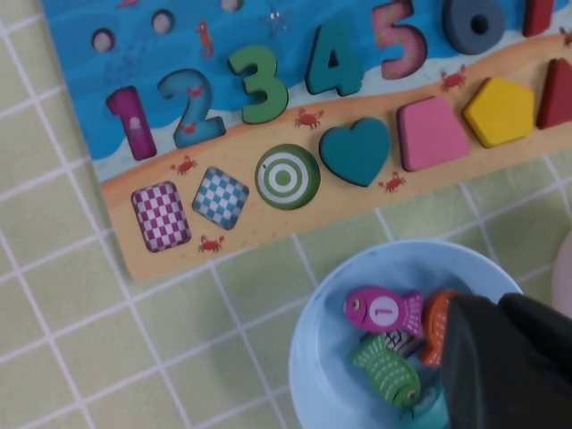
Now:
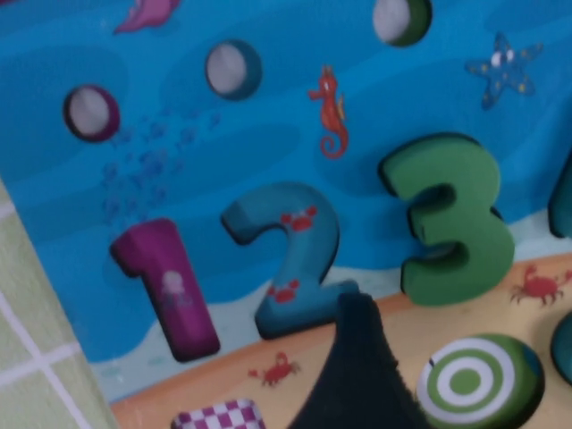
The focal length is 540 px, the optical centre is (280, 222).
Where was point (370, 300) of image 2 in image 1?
on the gripper
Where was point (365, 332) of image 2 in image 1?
on the gripper
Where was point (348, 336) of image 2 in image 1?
on the gripper
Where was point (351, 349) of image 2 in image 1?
on the gripper
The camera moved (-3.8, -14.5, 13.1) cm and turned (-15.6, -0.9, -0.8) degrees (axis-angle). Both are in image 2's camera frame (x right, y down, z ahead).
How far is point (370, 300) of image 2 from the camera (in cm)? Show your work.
Match in image 1: it moves with the camera, so can't triangulate
Depth: about 10.8 cm
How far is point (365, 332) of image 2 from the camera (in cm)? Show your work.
Match in image 1: it moves with the camera, so can't triangulate
Depth: about 9.4 cm
